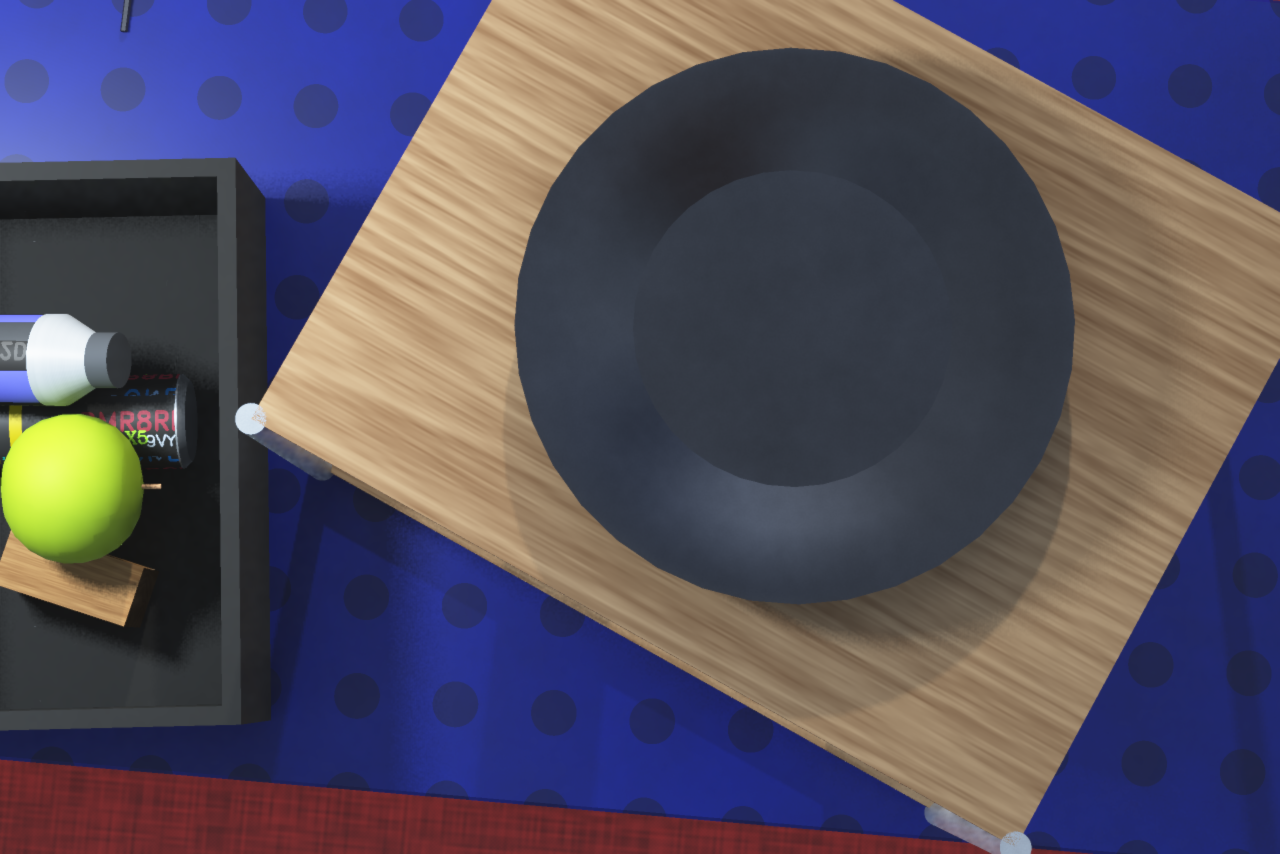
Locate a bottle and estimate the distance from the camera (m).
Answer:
(57, 359), 1.408 m

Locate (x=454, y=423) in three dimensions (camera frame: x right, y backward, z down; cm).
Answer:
(-8.5, -121.8, -0.2)

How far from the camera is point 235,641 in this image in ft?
4.543

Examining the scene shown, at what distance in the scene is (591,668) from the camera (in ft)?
4.936

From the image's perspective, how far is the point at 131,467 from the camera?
1416 millimetres

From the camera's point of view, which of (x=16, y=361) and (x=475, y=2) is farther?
(x=475, y=2)

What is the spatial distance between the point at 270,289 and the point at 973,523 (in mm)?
503

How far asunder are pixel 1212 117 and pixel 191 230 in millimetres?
594

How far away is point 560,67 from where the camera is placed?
4.048ft

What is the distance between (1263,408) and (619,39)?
496mm

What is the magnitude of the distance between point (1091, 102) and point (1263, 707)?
362 mm

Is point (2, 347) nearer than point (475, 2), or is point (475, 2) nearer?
point (2, 347)

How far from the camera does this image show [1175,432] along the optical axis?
1221 mm

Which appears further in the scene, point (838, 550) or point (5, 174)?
point (5, 174)

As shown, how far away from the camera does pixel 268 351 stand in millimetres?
1519

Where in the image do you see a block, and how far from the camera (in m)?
(81, 583), 1.454 m

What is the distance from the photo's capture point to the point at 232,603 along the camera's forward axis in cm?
138.6

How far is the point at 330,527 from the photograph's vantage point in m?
1.510

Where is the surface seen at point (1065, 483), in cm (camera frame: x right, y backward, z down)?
(19.6, -121.8, 2.6)
